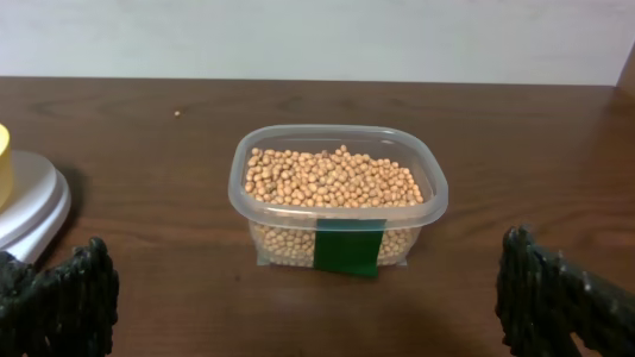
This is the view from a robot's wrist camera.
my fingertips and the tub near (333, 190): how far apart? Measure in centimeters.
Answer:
19.5 cm in a straight line.
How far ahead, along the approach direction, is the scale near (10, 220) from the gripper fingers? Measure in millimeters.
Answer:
156 mm along the approach axis.
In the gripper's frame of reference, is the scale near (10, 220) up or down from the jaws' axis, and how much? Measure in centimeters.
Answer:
Go 9.8 cm down.
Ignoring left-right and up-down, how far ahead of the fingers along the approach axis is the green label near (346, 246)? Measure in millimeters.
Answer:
It's 144 mm.
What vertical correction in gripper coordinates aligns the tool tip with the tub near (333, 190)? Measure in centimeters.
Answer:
It's 8.3 cm down.
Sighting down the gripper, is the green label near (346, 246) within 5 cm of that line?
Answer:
no
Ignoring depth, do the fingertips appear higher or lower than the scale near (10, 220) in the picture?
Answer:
In the picture, the fingertips appear lower than the scale near (10, 220).
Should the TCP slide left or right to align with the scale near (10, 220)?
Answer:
Should be left.
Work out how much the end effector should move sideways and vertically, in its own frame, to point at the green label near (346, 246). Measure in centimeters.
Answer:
Move 3.3 cm right and 10.9 cm down.
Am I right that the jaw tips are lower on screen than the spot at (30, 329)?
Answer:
No.
